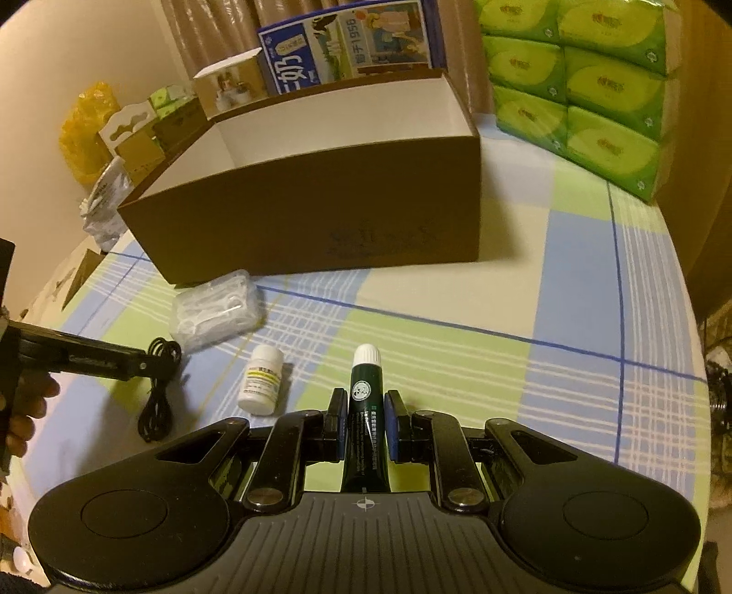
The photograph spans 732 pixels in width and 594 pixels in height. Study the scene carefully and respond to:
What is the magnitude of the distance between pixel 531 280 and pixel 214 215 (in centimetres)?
27.3

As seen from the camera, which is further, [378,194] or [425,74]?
[425,74]

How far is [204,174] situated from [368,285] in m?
0.302

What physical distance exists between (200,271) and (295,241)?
0.122 m

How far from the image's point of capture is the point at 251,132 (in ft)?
1.409

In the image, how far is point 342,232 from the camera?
27.2cm

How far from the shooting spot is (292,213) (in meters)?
0.260

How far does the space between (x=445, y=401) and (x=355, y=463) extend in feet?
0.387

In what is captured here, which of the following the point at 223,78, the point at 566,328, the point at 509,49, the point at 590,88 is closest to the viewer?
the point at 566,328

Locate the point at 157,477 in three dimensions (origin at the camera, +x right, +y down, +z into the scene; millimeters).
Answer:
(-43, 33, 56)

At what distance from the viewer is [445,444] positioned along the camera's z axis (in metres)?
0.078

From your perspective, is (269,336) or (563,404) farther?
(269,336)

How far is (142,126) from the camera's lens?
114.8 centimetres

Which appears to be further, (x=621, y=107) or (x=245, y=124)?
(x=245, y=124)

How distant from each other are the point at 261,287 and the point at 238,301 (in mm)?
42

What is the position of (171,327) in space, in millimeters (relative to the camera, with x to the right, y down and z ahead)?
(-179, 11, 281)

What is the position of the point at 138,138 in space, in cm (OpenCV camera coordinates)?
(-82.0, -64.8, 91.6)

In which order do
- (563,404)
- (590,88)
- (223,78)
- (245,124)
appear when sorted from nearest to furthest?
(563,404)
(590,88)
(245,124)
(223,78)

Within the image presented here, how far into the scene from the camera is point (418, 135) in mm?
416

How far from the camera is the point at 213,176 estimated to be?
0.234 m

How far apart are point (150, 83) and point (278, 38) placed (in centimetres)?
162.0

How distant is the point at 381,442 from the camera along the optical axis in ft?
0.383

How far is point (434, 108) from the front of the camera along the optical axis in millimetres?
380
